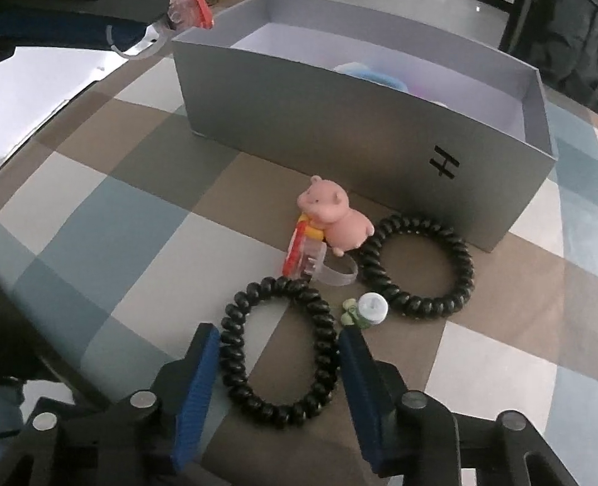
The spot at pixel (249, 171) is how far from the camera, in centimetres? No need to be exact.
18 centimetres
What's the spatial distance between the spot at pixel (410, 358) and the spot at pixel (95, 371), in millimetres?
127 millimetres
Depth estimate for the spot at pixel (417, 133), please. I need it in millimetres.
124 millimetres
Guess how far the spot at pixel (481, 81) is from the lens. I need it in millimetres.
172 millimetres
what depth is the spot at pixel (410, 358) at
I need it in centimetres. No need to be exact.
12 centimetres
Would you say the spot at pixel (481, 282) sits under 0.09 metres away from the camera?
no
